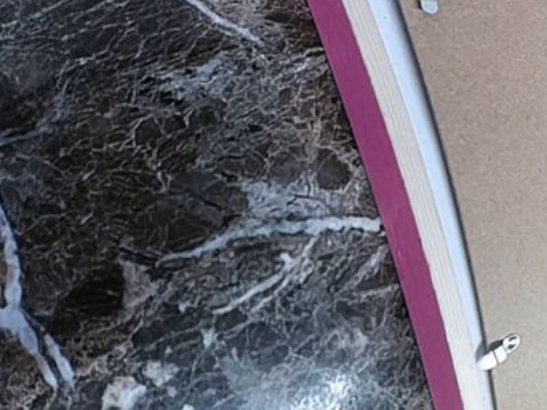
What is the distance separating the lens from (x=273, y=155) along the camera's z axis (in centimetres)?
16.9

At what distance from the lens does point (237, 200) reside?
16.0cm

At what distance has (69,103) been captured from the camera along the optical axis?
0.442 feet

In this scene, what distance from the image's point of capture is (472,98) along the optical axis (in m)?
0.189

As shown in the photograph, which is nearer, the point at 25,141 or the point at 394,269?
the point at 25,141

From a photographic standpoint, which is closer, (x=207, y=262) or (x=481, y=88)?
(x=207, y=262)

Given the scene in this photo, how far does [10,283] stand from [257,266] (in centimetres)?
8.2

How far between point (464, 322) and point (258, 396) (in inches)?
3.63

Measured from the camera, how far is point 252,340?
0.157 metres

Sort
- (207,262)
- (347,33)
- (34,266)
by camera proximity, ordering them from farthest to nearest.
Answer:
(347,33)
(207,262)
(34,266)

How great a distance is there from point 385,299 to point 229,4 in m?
0.132

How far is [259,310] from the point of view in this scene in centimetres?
16.0

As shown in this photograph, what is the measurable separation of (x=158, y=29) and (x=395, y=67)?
92mm

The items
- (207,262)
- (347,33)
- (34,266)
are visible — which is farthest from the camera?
(347,33)

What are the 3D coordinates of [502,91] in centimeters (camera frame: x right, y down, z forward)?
(10.3, -5.3, 19.2)

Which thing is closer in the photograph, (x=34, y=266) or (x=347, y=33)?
(x=34, y=266)

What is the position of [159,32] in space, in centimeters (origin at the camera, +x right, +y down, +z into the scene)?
(-3.9, -5.9, 15.1)

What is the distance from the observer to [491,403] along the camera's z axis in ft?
0.621

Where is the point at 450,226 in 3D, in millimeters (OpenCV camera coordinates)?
(73, 9, 184)

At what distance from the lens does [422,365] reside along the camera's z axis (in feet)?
0.642

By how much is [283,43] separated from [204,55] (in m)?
0.034

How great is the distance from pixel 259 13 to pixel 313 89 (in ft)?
0.121

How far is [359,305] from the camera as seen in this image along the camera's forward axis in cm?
18.2
